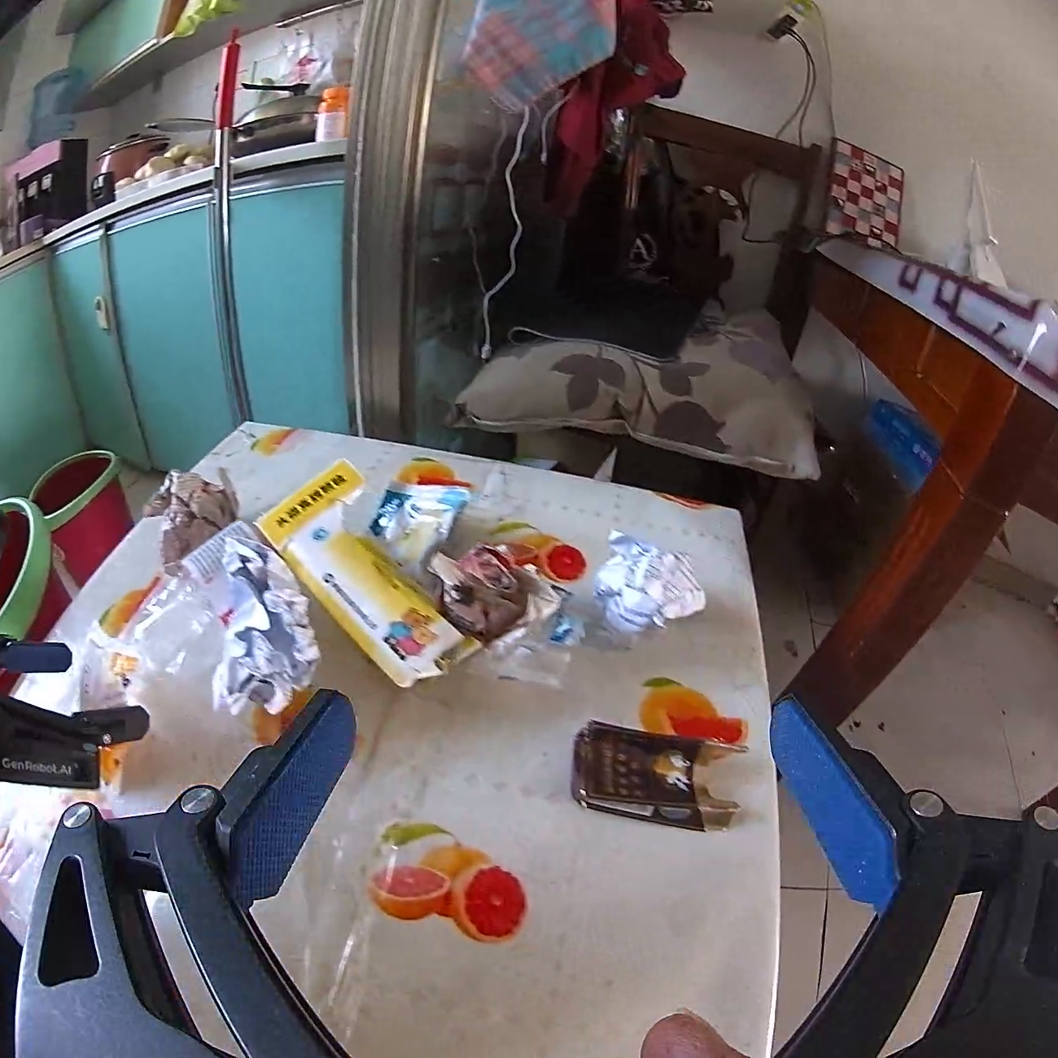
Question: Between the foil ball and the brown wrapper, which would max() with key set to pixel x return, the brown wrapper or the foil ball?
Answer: The foil ball.

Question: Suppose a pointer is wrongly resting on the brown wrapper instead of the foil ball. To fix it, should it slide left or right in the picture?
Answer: Right.

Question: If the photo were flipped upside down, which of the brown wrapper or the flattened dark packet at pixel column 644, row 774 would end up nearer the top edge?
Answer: The flattened dark packet.

